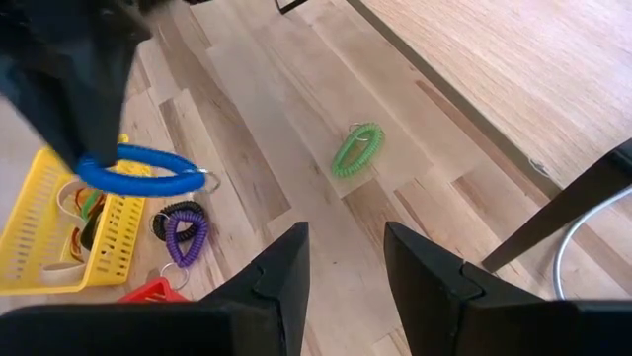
* **end-effector offset to the black frame leg at [606, 178]:** 8.2 cm to the right, 1.9 cm up, 0.1 cm forward
* **axial distance tip to the purple coil at [188, 217]:** 18.3 cm
* **gap fingertips the green coil at [369, 132]:** 23.0 cm
* **end effector lateral offset to the purple coil at [188, 217]:** 14.2 cm to the left
